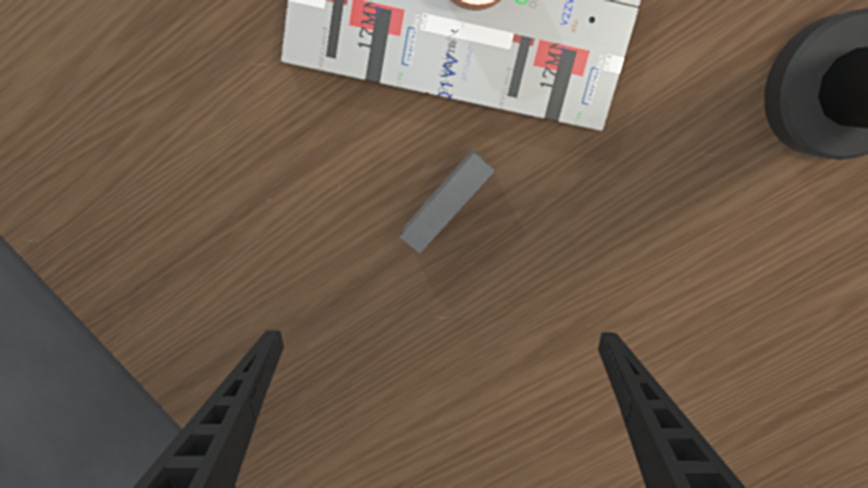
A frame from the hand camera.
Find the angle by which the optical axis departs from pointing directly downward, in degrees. 17
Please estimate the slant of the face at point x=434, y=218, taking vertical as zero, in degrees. 90
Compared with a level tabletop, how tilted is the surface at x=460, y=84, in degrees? 0
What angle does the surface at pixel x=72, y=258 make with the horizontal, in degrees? 0
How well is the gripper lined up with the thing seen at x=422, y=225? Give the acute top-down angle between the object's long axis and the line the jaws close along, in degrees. 49
